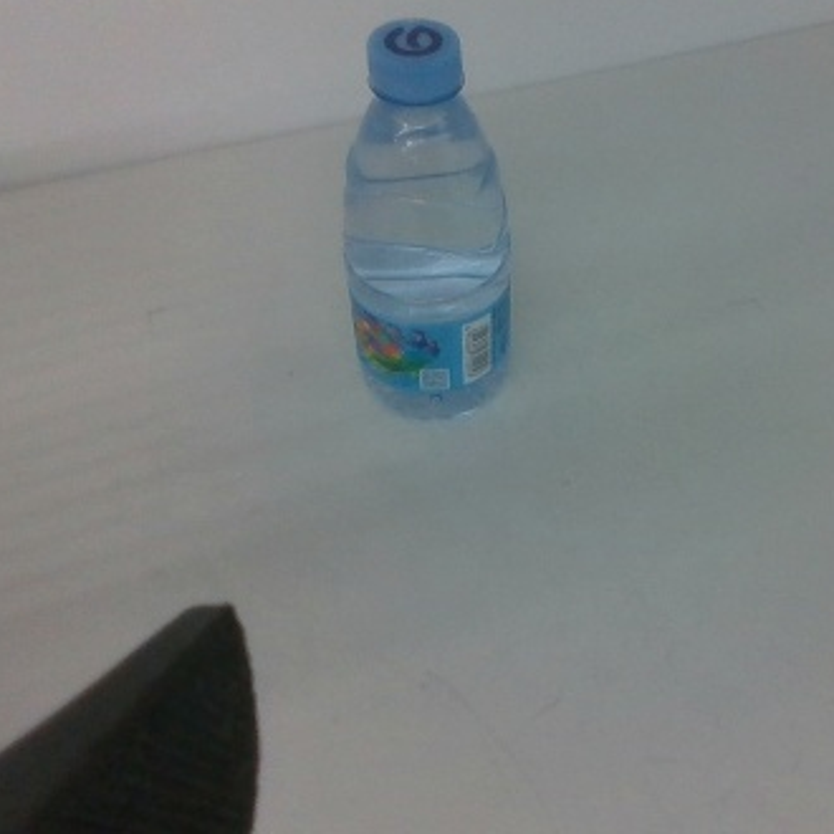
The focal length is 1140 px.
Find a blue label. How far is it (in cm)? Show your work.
Pixel: (430, 350)
Edges: (357, 349), (506, 342)
Apparent span = sqrt((506 - 357)^2 + (349 - 342)^2) = 149 px
True span: about 6.1 cm
Depth = focal length * true span / apparent span = 1140 * 6.1 / 149 = 46.7 cm
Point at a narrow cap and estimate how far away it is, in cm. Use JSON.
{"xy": [413, 44], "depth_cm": 39.6}
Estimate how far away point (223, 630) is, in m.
0.11
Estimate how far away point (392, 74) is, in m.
0.39
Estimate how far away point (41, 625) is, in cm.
41.7
